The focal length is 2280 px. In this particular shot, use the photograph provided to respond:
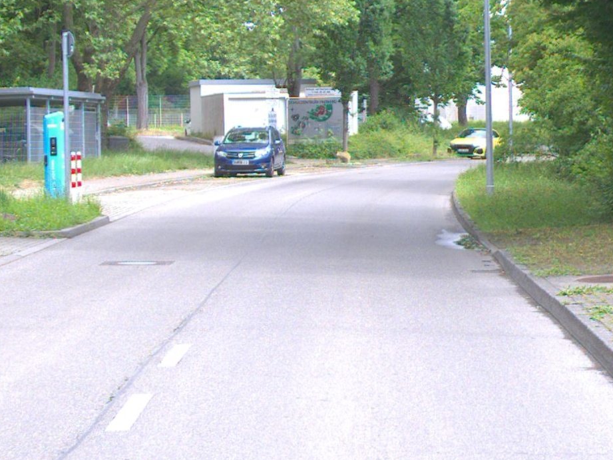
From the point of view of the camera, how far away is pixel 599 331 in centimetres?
1589

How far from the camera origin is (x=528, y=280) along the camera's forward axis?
2312cm

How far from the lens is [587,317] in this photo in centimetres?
1720

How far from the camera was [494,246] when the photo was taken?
29.6 m

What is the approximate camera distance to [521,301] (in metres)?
20.4

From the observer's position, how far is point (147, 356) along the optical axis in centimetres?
1553

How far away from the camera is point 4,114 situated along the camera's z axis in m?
75.9

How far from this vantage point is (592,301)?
18.2 meters

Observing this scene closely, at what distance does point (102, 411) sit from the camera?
41.0 ft
